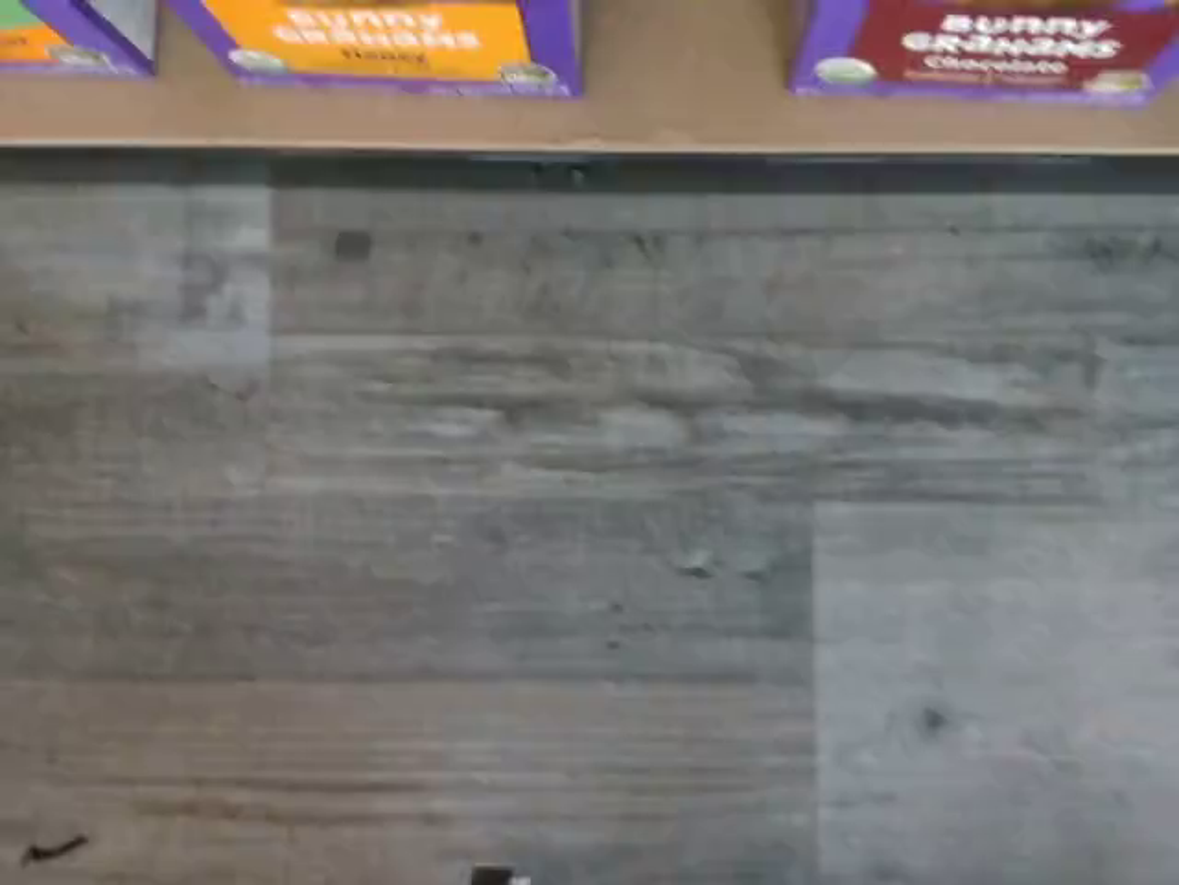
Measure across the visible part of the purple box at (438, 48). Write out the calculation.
Actual span ~ 13.6 cm
Endpoints: (210, 48), (579, 48)
Span in pixels = 579 - 210 = 369 px
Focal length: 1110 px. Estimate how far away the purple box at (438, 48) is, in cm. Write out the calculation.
Distance = focal length * actual span / span in pixels = 1110 * 13.6 / 369 = 40.9 cm
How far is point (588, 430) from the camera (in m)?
0.50
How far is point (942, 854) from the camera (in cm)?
48.8
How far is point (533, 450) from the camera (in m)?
0.51
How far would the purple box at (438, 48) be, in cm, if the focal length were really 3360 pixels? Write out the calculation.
Distance = focal length * actual span / span in pixels = 3360 * 13.6 / 369 = 123.8 cm
